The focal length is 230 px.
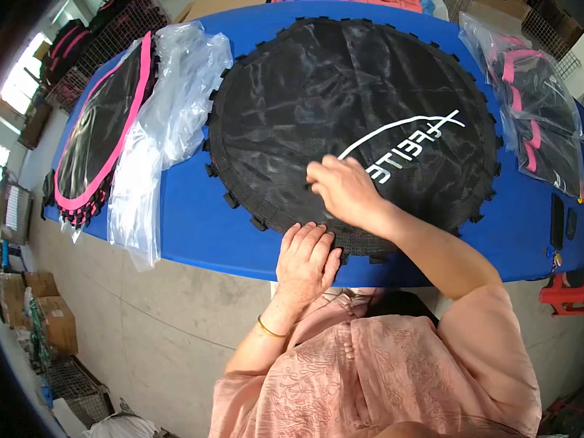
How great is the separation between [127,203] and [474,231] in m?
0.80

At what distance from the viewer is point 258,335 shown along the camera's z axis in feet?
1.21

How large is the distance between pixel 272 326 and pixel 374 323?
177 mm

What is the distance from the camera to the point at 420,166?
0.39 metres

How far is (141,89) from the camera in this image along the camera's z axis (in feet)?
1.52

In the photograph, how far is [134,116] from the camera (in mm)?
472

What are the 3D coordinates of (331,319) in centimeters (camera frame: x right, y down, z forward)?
(7.0, 19.2, 39.3)

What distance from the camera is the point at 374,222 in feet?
1.03

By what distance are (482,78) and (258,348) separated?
937mm

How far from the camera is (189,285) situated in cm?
113.1

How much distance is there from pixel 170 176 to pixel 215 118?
0.17 meters

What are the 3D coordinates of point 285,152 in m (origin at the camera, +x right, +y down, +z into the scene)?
(-0.016, -0.132, 0.433)

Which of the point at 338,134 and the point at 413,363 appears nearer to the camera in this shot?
the point at 413,363

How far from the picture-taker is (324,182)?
0.34 metres

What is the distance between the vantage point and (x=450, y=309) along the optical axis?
26.2 centimetres

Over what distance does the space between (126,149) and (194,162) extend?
21.9cm

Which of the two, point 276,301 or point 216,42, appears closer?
point 276,301

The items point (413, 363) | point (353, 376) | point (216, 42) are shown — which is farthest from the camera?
point (216, 42)

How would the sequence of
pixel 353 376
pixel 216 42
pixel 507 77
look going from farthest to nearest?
pixel 216 42, pixel 507 77, pixel 353 376

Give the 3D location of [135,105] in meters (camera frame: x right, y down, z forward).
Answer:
(-0.465, -0.318, 0.469)

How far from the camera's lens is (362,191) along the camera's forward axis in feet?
1.05

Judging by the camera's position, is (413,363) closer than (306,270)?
Yes

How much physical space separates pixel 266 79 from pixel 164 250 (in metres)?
0.47
